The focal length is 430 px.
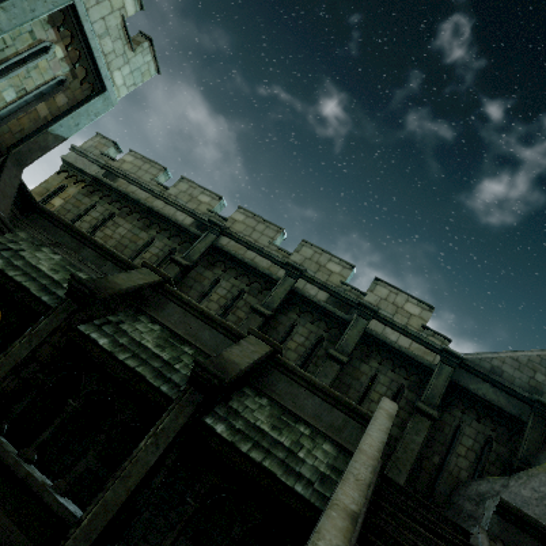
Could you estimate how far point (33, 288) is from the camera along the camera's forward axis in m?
10.1

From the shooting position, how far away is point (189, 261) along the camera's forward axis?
51.4ft

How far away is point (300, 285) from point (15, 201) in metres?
9.12

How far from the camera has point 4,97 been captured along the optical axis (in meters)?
11.1

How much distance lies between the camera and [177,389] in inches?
355

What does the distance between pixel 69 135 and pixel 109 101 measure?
164 centimetres

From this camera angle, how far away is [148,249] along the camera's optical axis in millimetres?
16366

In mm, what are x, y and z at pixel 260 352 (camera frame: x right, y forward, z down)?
(-282, 9982, 1777)

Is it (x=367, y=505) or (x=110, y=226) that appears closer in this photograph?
(x=367, y=505)

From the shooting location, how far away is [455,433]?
516 inches

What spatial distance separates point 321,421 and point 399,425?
4.12 m

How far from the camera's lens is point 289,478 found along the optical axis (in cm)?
798

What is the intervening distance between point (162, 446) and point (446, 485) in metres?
8.08

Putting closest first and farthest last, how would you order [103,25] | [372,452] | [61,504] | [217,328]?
[372,452], [61,504], [217,328], [103,25]

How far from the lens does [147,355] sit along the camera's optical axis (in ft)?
31.7

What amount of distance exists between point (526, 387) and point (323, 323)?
6396 mm

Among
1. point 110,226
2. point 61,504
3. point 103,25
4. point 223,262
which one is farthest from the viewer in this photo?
point 110,226

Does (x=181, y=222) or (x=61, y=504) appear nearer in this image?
(x=61, y=504)

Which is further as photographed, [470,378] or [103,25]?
[470,378]

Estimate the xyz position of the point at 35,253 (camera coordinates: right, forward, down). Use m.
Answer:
(-6.14, 11.50, -0.54)

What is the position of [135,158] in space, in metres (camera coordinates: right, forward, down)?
(-5.96, 18.81, -5.01)

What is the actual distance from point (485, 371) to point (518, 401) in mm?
1163

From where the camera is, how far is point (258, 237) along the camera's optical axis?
16.3 metres
